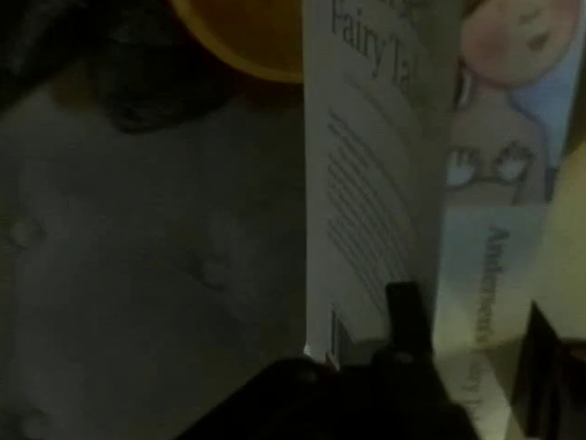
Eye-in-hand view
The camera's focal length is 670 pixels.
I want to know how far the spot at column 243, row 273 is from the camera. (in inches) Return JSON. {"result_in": 19.3}
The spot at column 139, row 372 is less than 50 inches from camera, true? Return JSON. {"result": true}
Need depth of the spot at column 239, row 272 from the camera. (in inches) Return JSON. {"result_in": 19.3}
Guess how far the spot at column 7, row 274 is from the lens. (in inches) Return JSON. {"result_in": 19.2}
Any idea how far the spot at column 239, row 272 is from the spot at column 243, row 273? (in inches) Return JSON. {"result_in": 0.1}
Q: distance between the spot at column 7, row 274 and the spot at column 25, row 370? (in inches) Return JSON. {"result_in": 2.7}
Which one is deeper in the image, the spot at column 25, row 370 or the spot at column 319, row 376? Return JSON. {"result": "spot at column 25, row 370"}
